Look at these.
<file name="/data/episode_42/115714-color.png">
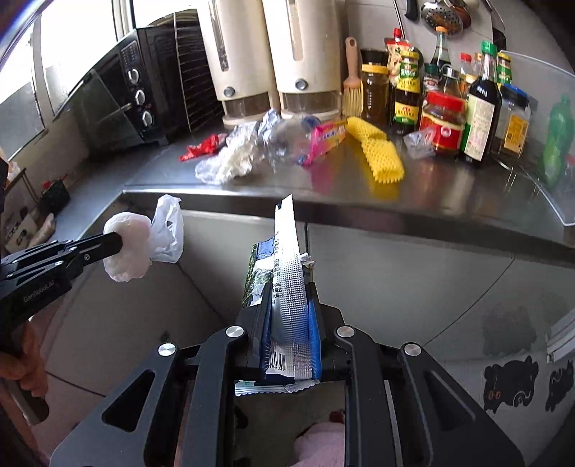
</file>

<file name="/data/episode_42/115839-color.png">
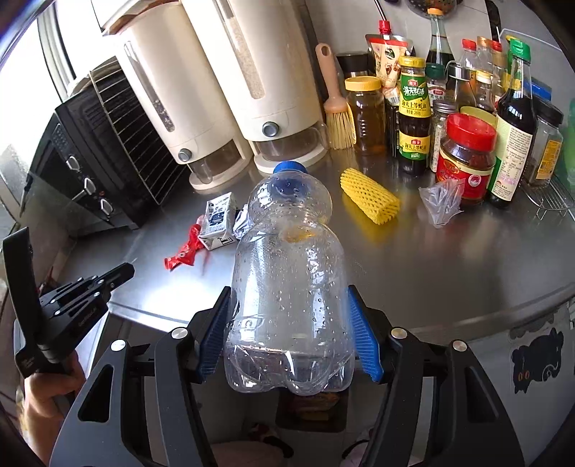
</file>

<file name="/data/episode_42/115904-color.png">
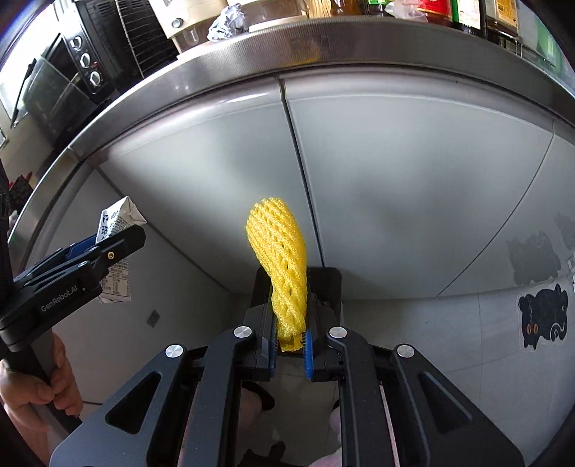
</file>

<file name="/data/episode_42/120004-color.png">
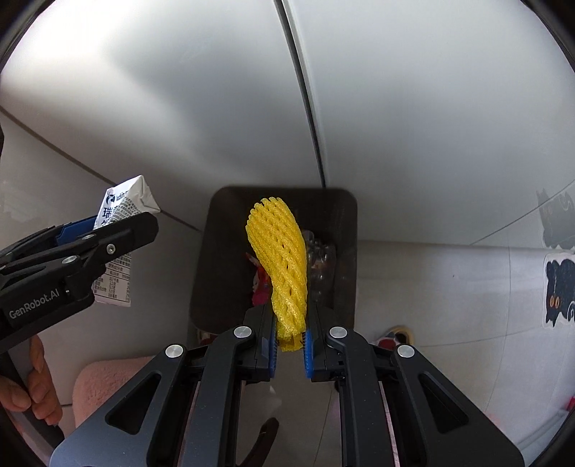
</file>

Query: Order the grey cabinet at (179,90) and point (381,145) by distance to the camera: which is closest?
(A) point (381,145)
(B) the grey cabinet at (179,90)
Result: (B)
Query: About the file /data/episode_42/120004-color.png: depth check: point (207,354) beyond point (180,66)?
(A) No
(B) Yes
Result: (A)
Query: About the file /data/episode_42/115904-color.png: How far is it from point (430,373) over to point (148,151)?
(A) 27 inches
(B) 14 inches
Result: (B)
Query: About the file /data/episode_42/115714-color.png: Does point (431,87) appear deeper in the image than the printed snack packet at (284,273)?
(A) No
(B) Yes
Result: (B)
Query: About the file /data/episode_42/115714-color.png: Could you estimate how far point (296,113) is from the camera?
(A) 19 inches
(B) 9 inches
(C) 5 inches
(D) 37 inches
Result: (A)
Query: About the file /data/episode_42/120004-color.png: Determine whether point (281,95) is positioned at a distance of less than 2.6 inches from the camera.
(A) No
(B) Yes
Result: (A)
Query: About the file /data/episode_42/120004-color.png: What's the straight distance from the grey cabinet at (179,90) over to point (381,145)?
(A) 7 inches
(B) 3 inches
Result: (A)
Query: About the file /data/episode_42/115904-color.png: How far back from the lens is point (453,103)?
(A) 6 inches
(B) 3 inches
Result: (A)
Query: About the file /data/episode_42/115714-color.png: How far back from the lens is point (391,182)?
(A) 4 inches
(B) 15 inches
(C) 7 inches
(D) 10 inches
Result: (D)
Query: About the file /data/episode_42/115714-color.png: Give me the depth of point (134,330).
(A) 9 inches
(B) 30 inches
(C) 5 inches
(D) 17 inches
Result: (D)
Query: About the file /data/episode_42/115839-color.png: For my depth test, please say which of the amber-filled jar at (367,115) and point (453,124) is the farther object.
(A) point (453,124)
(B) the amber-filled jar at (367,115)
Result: (B)
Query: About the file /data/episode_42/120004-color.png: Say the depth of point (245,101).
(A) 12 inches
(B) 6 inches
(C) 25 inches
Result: (B)
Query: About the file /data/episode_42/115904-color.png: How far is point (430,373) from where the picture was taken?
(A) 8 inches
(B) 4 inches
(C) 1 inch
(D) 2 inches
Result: (D)
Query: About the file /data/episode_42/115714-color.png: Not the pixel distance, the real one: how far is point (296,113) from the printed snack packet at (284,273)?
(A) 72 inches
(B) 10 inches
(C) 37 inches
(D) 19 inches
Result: (D)
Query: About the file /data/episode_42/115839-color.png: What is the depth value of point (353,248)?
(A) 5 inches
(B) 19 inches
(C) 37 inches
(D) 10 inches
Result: (D)
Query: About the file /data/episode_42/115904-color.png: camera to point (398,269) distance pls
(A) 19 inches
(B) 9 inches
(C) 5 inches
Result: (A)
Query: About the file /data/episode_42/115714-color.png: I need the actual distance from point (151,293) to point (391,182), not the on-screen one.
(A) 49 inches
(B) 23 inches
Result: (B)
